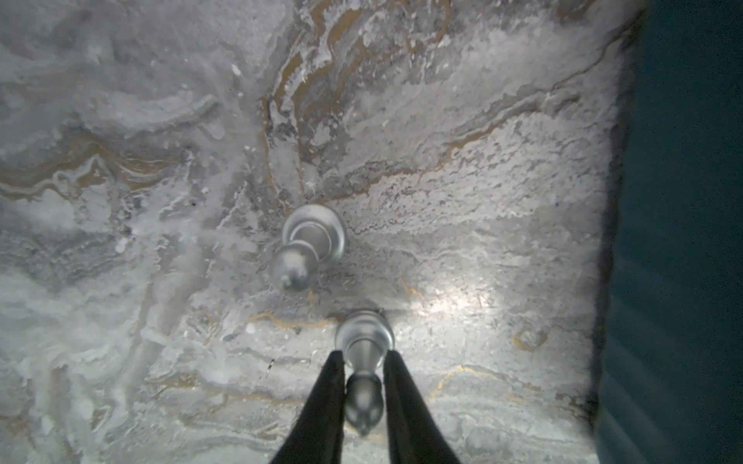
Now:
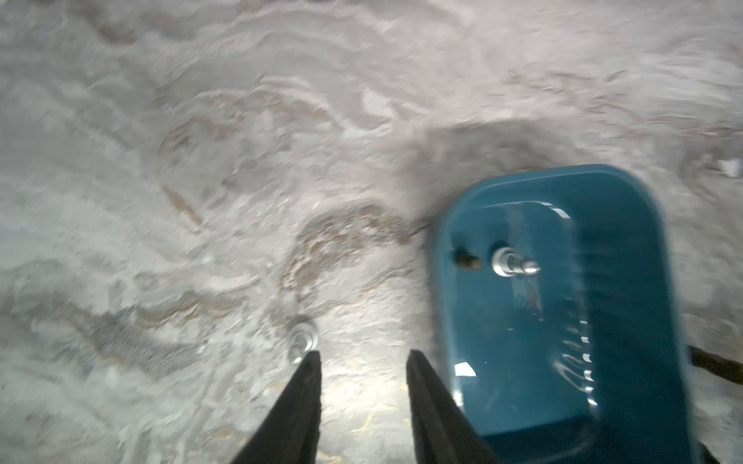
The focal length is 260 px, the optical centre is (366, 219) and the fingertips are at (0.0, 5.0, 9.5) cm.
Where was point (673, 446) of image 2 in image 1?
out of view
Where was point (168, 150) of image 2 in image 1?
out of view
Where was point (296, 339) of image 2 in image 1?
[296, 235]
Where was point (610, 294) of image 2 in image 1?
out of view
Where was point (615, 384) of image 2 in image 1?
out of view
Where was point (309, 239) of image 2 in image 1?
[324, 4]
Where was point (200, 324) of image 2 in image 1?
[110, 197]
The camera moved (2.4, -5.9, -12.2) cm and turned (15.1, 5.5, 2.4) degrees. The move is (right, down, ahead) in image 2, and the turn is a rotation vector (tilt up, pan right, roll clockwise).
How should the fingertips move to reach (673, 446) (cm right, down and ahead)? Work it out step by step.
In image 1: out of view, so can't triangulate
Depth by eye ≈ 18.3 cm
Right of the camera ≈ 21.6 cm
Down from the camera ≈ 15.1 cm
Offset = (right, down, depth) - fingertips = (21.6, 15.1, 18.3) - (0.0, 5.0, 9.5) = (21.6, 10.1, 8.8) cm
Would the fingertips close on that exact spot? no
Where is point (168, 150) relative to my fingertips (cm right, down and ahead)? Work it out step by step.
In image 1: out of view, so can't triangulate
Depth by eye ≈ 21.8 cm
Right of the camera ≈ -16.6 cm
Down from the camera ≈ -5.3 cm
Offset = (right, down, depth) - fingertips = (-16.6, -5.3, 21.8) - (0.0, 5.0, 9.5) = (-16.6, -10.3, 12.3) cm
Would the fingertips close on that exact spot? no
